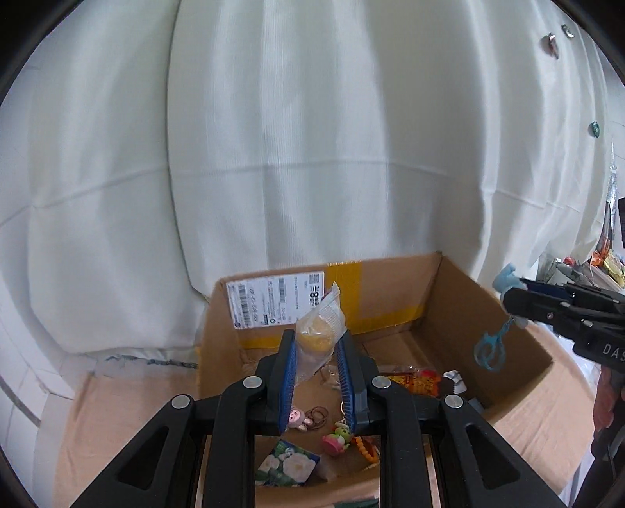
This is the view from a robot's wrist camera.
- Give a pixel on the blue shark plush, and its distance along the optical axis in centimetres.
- No blue shark plush in view, so I can't say.
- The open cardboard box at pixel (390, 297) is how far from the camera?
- It's about 35.4cm away.
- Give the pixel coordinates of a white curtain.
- (312, 137)
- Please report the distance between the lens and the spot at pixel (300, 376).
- Close to 12.1cm.
